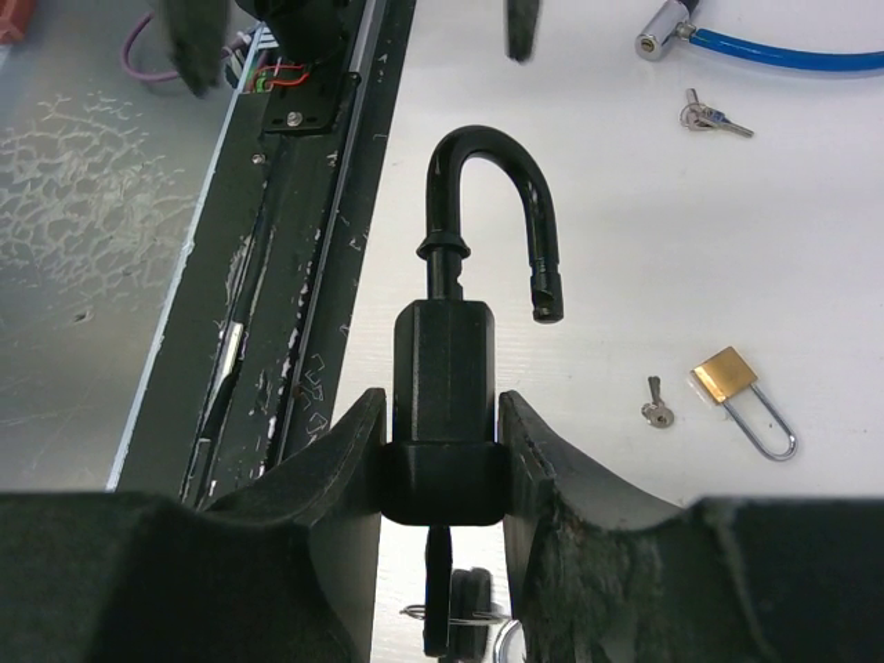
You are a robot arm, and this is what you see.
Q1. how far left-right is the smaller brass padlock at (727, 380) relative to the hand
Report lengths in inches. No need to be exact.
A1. 7 inches to the right.

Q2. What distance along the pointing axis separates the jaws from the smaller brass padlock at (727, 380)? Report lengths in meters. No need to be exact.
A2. Roughly 0.11 meters.

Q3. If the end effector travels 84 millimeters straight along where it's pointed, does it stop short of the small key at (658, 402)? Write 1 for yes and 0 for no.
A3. 1

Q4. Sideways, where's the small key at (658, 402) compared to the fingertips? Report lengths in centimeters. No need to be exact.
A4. 14 centimeters to the right.

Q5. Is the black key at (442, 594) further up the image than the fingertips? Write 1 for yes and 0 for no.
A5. 0.

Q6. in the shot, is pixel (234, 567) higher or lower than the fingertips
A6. Lower.

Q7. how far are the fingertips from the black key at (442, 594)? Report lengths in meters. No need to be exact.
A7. Roughly 0.05 meters.

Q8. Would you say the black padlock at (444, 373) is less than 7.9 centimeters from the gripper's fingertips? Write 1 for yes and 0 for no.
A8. 1

